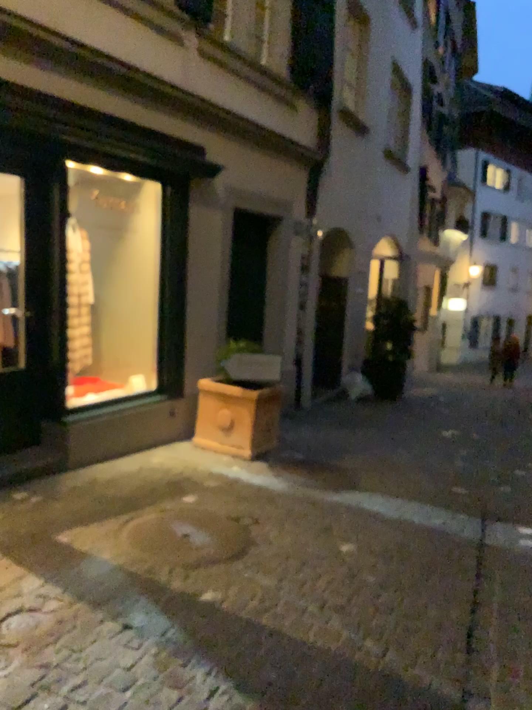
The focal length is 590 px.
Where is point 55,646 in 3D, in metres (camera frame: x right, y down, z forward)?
(-0.75, 1.07, 2.14)

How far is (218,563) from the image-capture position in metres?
2.91

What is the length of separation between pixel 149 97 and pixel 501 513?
3.87 m

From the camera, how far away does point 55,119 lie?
145 inches

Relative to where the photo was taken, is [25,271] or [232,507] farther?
[25,271]

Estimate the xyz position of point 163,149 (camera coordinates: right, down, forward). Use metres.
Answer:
(-0.76, -1.48, 4.46)

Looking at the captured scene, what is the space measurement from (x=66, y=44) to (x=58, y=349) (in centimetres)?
198

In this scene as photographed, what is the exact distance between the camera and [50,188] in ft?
13.1

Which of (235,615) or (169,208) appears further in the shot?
(169,208)

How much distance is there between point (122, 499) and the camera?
12.0 feet

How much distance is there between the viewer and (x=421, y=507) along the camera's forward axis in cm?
402

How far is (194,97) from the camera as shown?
4.75 m

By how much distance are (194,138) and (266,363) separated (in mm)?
1932

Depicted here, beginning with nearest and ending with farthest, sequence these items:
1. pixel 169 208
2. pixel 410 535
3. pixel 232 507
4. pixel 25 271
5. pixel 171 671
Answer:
pixel 171 671 → pixel 410 535 → pixel 232 507 → pixel 25 271 → pixel 169 208

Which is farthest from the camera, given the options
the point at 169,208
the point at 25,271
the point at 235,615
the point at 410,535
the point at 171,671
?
the point at 169,208

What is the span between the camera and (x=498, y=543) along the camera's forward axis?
3.50m

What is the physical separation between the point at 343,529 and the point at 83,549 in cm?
147

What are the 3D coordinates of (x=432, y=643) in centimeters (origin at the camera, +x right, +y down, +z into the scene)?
(67, 119, 239)

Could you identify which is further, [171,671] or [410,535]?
[410,535]

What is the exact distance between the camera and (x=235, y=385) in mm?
4980

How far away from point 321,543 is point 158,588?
3.31 feet

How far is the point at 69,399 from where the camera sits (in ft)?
14.5

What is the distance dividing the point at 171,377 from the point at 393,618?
2918mm
